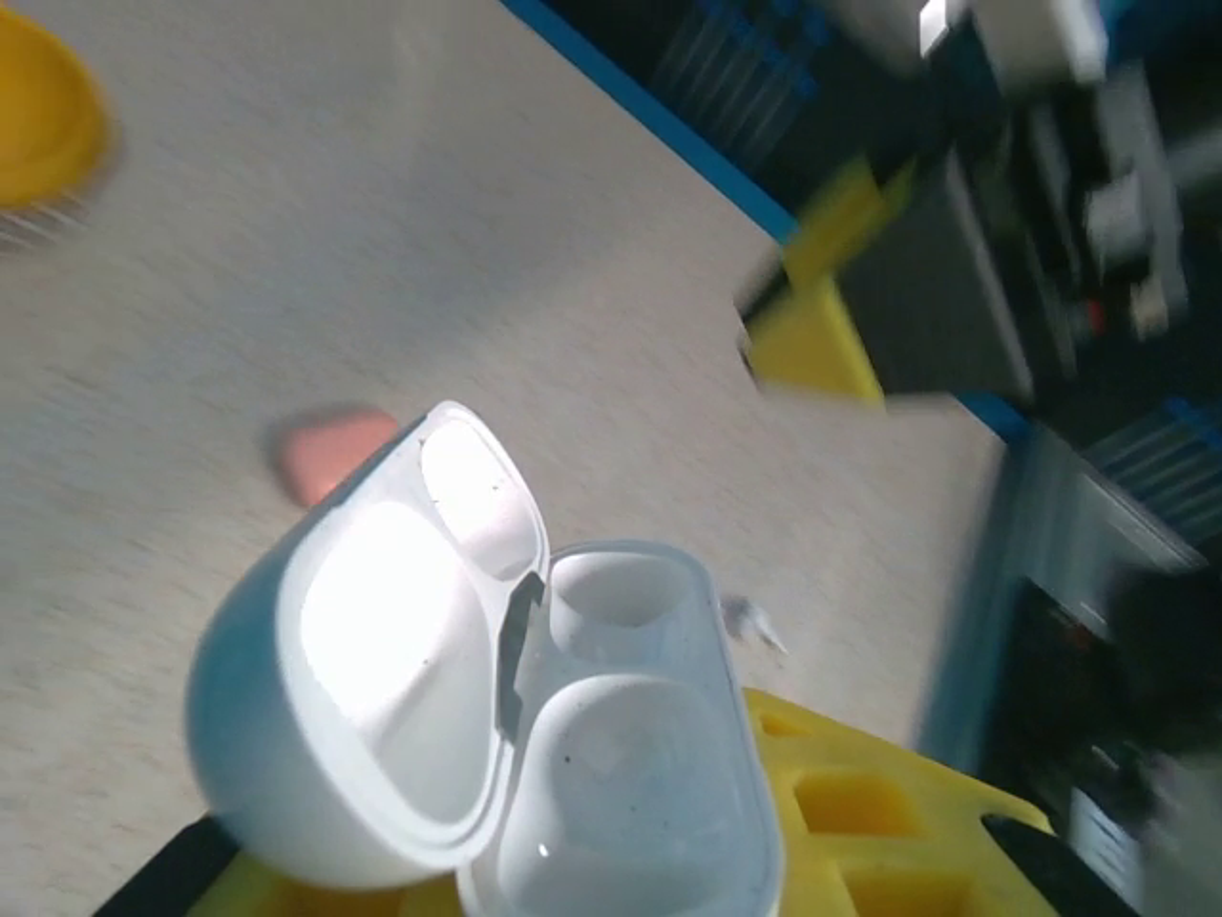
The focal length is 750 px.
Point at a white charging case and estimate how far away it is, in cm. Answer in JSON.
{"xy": [426, 696], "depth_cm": 5.6}
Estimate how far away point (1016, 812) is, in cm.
6.3
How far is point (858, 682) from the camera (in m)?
0.44
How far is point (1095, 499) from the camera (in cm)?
66.2
